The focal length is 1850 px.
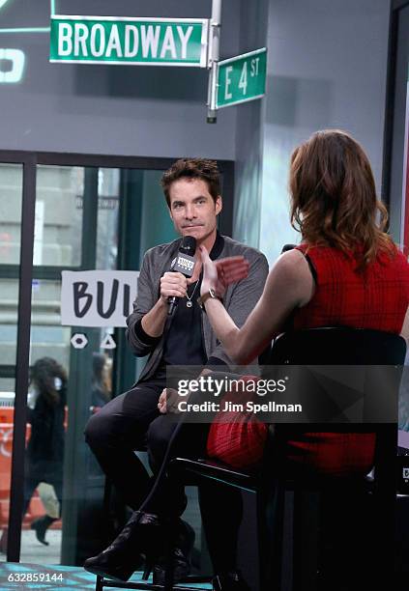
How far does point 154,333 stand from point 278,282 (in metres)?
2.00

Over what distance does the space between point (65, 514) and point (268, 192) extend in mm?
2356

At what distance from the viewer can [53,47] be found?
25.1 feet

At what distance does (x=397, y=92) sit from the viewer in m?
7.72

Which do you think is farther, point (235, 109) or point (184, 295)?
point (235, 109)

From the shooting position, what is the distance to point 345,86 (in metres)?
7.90

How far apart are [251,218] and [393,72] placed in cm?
102

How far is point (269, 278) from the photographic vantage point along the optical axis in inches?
148

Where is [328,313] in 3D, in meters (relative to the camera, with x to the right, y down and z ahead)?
(0.25, 0.04, 3.73)

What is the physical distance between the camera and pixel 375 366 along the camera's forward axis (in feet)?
12.0

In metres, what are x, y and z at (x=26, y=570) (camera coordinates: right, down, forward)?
(-0.76, 1.17, 7.89)

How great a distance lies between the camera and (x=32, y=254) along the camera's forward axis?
9258 millimetres

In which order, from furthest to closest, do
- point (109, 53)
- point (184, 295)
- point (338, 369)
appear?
point (109, 53), point (184, 295), point (338, 369)

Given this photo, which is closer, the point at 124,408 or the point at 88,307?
the point at 124,408

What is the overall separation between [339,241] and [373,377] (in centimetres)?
30

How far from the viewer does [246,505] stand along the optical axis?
20.7 ft

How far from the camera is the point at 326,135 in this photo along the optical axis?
3878mm

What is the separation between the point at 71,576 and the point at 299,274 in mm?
4391

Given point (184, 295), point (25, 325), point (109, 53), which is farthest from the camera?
point (25, 325)

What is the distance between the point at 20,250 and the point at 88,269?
13.9 inches

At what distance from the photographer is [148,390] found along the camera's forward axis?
589 cm

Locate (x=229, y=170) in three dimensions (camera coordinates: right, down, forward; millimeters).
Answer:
(125, -625, 9244)

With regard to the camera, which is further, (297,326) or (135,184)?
(135,184)
